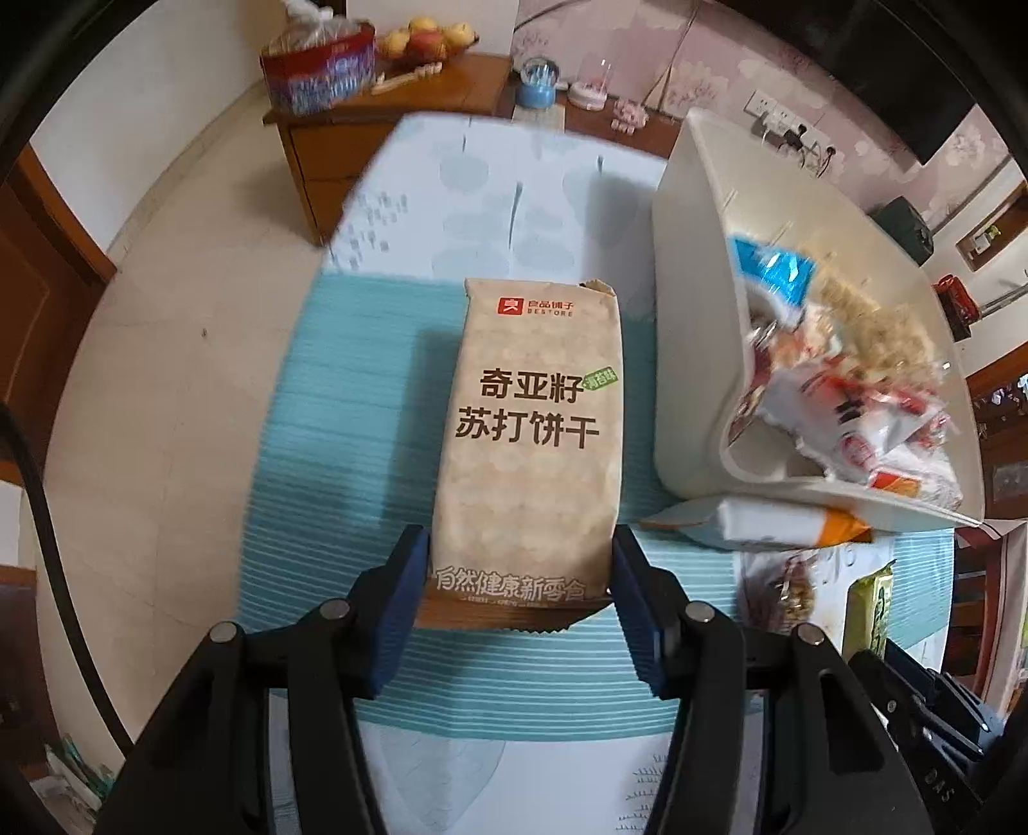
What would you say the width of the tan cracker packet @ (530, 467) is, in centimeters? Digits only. 5.5
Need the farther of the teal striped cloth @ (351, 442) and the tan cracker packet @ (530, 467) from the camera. teal striped cloth
